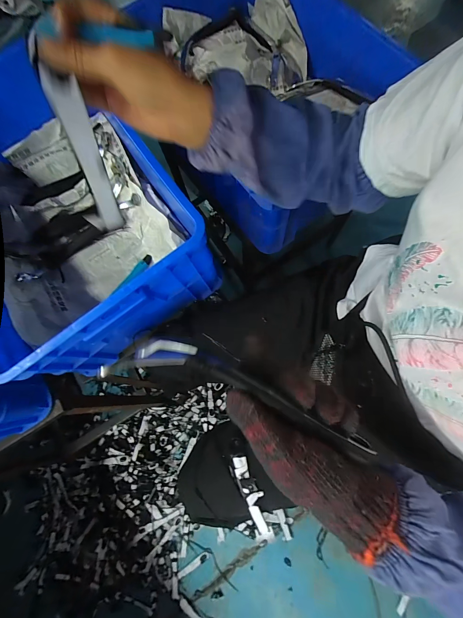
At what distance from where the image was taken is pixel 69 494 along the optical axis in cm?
96.9

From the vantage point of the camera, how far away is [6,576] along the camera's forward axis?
40.52 inches

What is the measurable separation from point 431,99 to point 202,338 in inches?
15.68

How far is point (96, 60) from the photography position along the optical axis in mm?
232

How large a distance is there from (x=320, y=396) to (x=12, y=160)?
78.0cm

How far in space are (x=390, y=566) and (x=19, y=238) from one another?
70.8 cm

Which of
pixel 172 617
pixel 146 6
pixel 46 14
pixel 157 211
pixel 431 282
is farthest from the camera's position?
pixel 172 617

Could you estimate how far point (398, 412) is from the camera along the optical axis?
1.034 feet

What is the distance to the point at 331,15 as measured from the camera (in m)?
0.481

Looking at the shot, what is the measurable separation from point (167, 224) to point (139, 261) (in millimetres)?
99

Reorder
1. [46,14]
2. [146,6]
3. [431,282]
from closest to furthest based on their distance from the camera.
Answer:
[431,282]
[146,6]
[46,14]

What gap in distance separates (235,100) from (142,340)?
0.424 metres

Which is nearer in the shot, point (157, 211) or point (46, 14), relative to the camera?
point (157, 211)

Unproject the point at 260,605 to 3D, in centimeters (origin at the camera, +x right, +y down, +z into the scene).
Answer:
(9.0, 91.5, 88.1)

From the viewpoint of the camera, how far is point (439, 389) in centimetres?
23.6

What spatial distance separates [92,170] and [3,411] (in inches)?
16.39

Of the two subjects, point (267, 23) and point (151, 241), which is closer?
point (151, 241)

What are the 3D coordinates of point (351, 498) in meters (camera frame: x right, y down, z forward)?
(0.084, 0.133, 0.201)

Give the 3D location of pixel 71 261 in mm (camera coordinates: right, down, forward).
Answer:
(-316, -94, 564)

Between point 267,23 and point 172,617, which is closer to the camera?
point 267,23

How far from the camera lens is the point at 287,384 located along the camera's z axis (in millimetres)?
238

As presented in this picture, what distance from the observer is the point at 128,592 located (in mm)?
897

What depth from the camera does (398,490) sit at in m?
0.236
